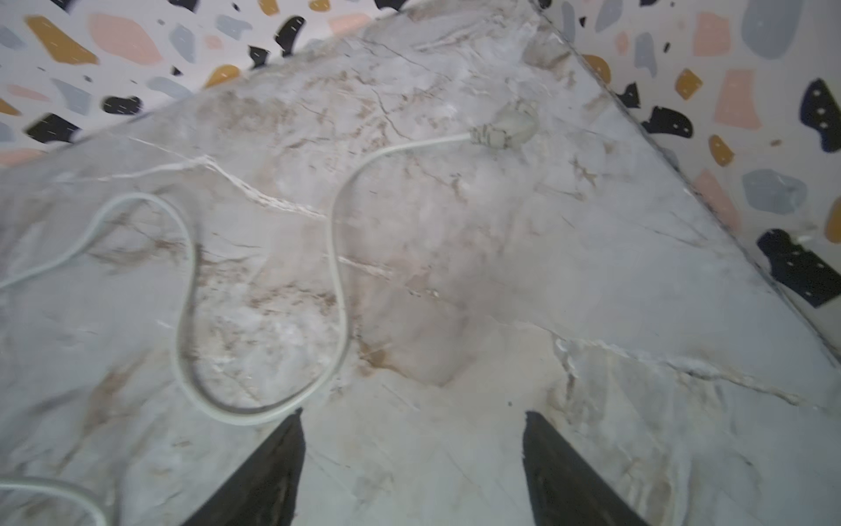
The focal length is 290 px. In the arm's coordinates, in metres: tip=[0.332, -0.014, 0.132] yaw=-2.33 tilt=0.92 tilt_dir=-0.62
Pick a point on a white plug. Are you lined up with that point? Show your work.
White plug: at (505, 126)
Spot straight below the gripper: (445, 421)
Gap right in the picture ~ 0.059 m
Gap up in the picture ~ 0.209 m
Picture right, in the arm's axes = (cos(yaw), sin(yaw)) = (cos(-2.33), sin(-2.33)) = (-0.688, -0.725)
Picture up, in the arm's axes = (-sin(yaw), cos(yaw)) = (0.725, -0.688)
Move = gap right * picture right + gap up * picture up = 0.059 * (-0.688, -0.725) + 0.209 * (0.725, -0.688) = (0.111, -0.187) m
New position = tip + move = (0.332, -0.014) + (0.111, -0.187) = (0.443, -0.201) m
Distance to move = sqrt(0.111**2 + (-0.187)**2) = 0.217 m
Lined up (within 0.02 m)? 0.217 >= 0.02, so no
